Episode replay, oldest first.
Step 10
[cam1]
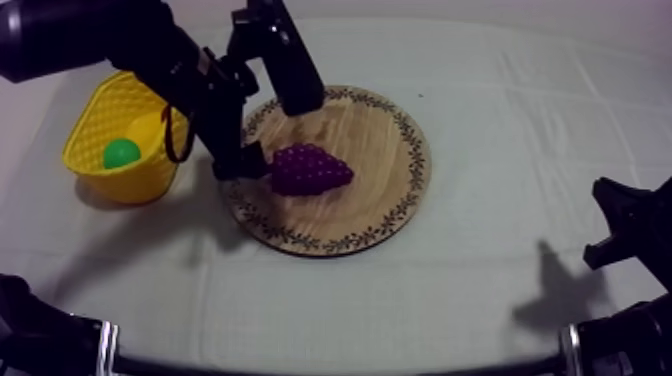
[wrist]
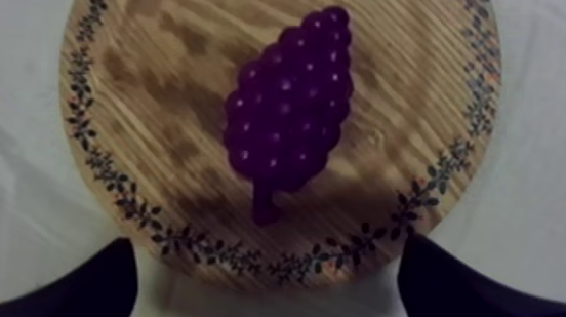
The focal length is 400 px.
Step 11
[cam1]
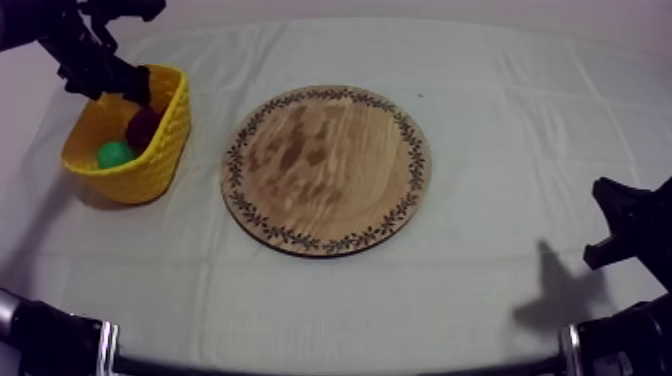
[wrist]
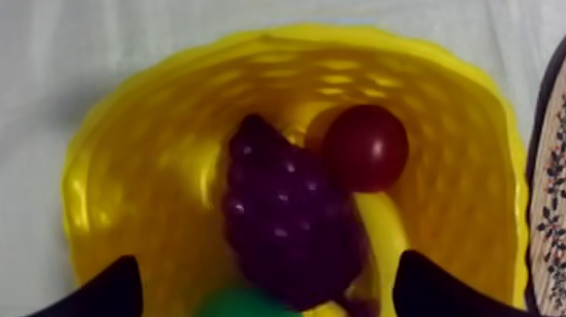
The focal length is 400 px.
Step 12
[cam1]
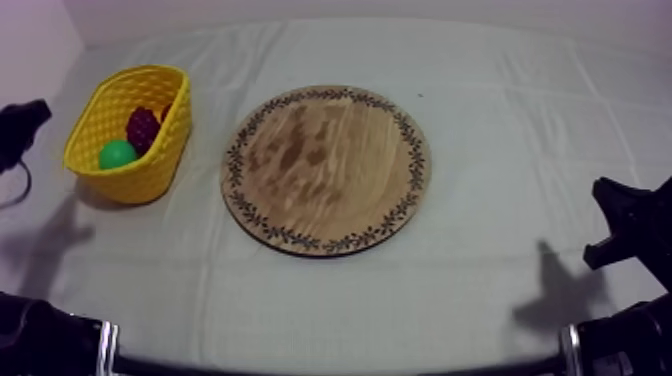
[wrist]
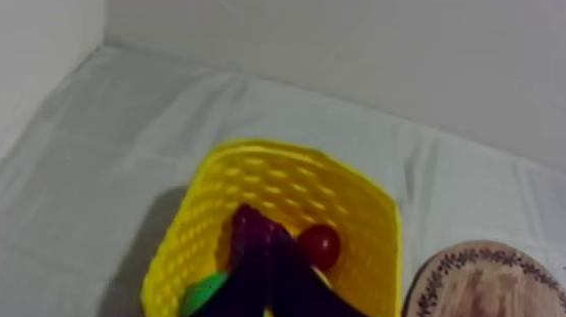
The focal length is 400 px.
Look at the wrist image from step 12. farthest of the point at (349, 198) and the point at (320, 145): the point at (320, 145)
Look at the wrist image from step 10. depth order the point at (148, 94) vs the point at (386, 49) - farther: the point at (148, 94)
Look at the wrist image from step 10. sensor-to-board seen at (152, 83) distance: 29.1 cm
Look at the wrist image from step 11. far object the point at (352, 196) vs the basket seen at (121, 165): the point at (352, 196)
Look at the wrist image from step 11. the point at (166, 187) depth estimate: 22.3 cm
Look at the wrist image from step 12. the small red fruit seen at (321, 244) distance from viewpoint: 39.5 cm
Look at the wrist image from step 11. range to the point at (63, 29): 27.3 cm
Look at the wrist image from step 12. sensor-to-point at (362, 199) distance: 38.1 cm
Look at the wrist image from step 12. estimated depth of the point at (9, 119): 43.6 cm
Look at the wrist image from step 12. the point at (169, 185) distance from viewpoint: 45.3 cm
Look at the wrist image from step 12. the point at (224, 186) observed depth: 38.7 cm
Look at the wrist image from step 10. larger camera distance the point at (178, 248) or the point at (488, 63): the point at (178, 248)
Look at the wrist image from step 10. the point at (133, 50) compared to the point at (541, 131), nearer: the point at (541, 131)
